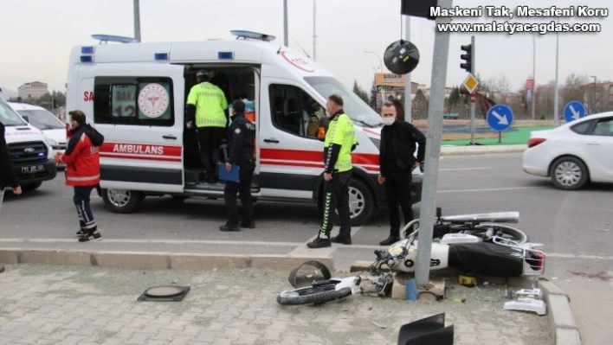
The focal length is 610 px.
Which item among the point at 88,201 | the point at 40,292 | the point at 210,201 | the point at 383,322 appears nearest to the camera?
the point at 383,322

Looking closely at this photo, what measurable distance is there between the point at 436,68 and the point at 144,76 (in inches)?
228

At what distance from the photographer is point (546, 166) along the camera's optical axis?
39.3 feet

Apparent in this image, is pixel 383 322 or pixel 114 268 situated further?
pixel 114 268

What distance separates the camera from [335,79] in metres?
9.65

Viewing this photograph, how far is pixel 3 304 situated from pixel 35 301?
265mm

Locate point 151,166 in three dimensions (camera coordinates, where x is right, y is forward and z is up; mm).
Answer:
(-2418, 9477, 94)

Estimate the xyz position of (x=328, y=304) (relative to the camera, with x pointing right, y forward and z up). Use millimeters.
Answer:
(185, 5117, -1113)

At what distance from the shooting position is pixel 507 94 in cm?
6644

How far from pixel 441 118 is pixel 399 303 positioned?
5.20ft

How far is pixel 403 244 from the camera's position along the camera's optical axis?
19.0 feet

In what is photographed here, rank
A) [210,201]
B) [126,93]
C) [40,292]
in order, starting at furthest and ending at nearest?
[210,201], [126,93], [40,292]

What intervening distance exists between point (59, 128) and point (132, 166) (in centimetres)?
932

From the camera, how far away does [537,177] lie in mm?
13898

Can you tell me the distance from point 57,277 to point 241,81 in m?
5.35

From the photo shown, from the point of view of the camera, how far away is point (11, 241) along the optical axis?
27.4 feet

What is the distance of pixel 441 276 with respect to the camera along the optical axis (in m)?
5.66

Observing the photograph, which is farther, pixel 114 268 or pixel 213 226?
pixel 213 226

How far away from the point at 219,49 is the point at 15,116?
6.51 meters

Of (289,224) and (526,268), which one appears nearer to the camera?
(526,268)

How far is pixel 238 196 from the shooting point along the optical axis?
920 cm

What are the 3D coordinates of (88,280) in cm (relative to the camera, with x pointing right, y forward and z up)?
(-212, 594, -105)

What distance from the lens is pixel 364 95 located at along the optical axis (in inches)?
2183
